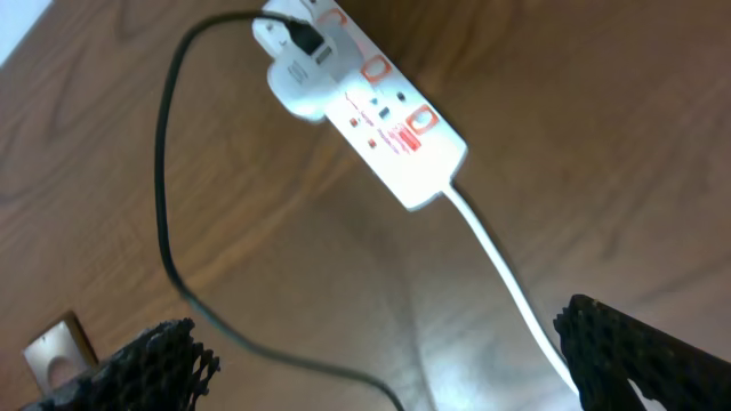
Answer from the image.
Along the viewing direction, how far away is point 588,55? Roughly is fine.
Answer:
Looks like 27 cm.
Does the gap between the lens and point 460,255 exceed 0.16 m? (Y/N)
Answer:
Y
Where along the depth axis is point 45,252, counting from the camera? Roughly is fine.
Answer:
The camera is 40 cm from point 45,252.
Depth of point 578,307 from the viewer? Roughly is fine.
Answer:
8 cm from the camera.
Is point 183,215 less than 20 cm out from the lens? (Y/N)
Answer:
N
